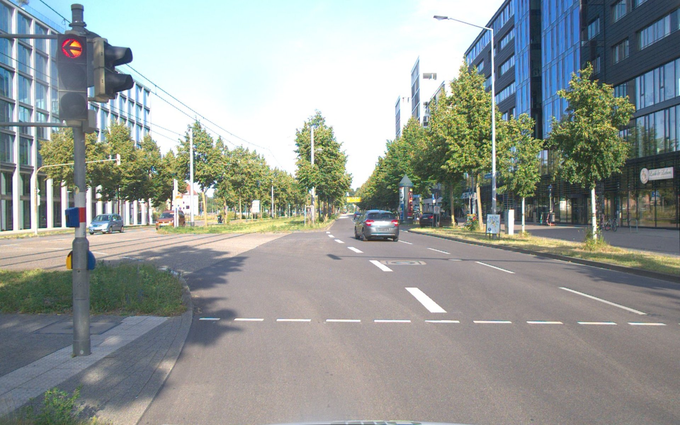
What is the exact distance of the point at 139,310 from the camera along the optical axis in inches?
326

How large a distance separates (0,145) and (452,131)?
51.4 m

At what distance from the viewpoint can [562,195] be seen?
56813 millimetres

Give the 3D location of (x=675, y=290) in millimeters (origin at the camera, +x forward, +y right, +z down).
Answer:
(11235, 6487, 1529)

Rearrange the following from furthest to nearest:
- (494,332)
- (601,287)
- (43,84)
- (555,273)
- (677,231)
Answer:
(43,84) > (677,231) > (555,273) > (601,287) > (494,332)

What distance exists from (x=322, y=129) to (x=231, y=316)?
49.3 meters

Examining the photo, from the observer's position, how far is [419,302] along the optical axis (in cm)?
940

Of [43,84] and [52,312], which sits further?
[43,84]

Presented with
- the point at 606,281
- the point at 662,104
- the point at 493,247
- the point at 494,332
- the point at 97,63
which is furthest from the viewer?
the point at 662,104

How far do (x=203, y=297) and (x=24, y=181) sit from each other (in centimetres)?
7417

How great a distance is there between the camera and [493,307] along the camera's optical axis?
9070 millimetres

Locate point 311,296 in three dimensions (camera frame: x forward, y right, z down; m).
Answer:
(10.11, -0.61, 1.48)

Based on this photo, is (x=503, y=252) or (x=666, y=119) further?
(x=666, y=119)

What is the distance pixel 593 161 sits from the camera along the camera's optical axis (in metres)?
20.2

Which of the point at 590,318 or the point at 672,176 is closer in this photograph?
the point at 590,318

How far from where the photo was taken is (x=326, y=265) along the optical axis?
51.7 ft

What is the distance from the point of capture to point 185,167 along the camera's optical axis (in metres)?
56.4

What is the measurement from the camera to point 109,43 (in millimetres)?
6211

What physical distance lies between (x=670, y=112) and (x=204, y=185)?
136ft

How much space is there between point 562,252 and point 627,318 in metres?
11.2

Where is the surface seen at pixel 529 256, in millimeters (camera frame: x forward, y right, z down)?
(19438, 6242, 1526)

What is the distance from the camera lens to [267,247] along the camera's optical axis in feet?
75.5

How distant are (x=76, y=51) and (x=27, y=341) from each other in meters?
3.21
